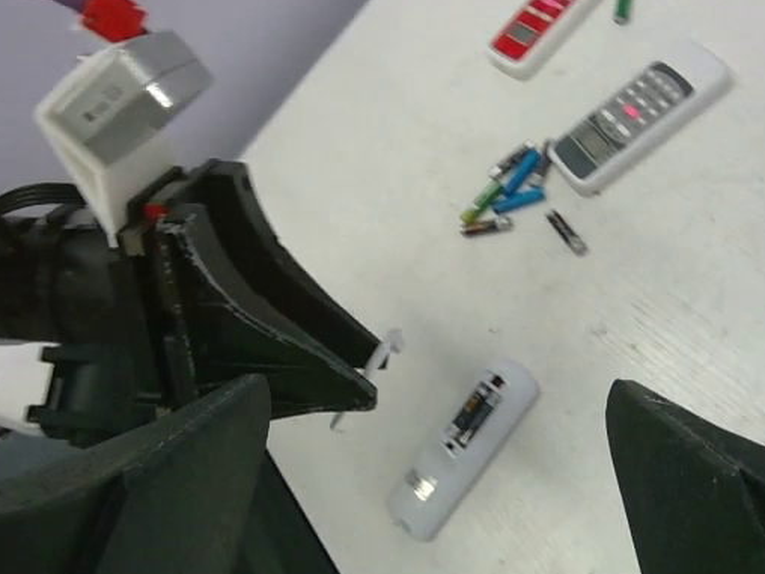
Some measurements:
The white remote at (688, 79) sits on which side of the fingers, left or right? Right for the white remote at (688, 79).
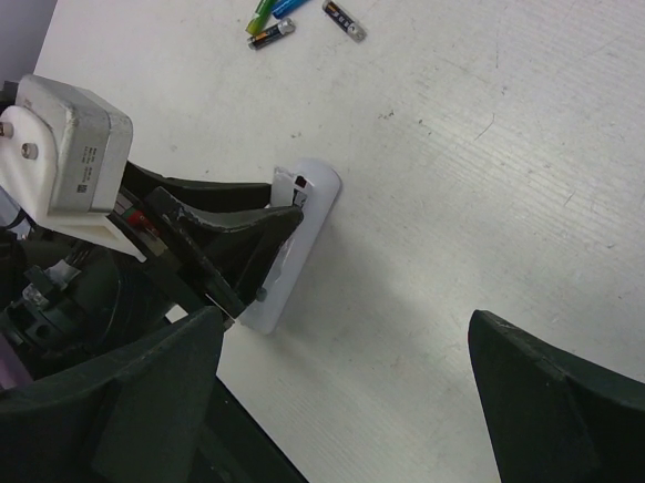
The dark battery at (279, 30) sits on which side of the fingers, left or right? Left for the dark battery at (279, 30).
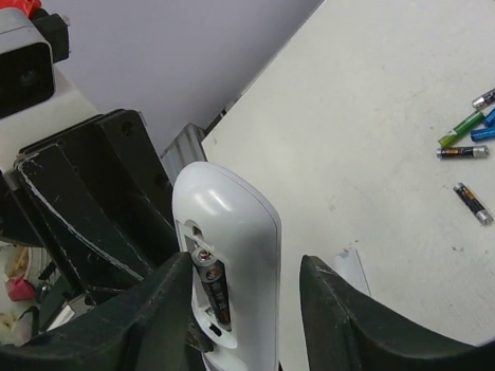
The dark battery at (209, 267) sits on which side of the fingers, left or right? Left for the dark battery at (209, 267).
